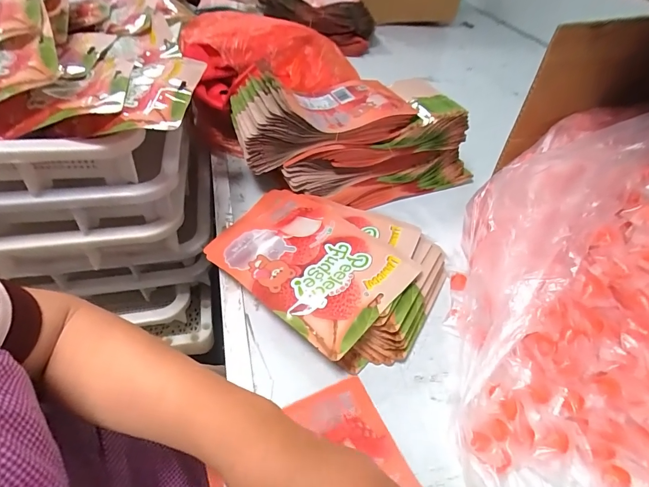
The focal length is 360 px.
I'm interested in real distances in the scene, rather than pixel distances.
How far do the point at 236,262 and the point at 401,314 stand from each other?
0.20 metres

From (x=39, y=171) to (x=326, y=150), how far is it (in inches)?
13.55

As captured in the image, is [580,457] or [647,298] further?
[647,298]

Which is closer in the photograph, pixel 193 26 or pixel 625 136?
pixel 625 136

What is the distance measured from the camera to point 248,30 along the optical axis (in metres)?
0.64

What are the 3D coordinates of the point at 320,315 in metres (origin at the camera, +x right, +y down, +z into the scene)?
(-0.005, 0.074, 0.377)

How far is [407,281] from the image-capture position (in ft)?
1.33

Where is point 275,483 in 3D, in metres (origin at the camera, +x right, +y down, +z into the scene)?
(-0.027, 0.131, 0.199)

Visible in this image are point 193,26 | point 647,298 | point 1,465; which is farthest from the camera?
point 193,26

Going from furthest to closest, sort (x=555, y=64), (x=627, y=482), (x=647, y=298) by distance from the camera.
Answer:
(x=555, y=64)
(x=647, y=298)
(x=627, y=482)

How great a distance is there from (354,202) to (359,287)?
19.2cm

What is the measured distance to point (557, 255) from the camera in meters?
0.35

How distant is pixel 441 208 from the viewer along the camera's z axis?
1.931 ft

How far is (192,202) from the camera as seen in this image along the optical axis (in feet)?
2.03

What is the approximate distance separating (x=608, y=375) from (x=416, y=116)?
392mm

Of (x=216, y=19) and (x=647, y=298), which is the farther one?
(x=216, y=19)

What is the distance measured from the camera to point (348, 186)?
55.5 cm

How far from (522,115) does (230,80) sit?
0.45 m

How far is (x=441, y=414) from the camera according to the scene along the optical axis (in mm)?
355

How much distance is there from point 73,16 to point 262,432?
640 millimetres

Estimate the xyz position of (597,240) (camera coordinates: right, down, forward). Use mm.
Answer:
(283, -3, 378)

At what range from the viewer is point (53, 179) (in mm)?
408

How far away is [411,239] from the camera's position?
1.491ft
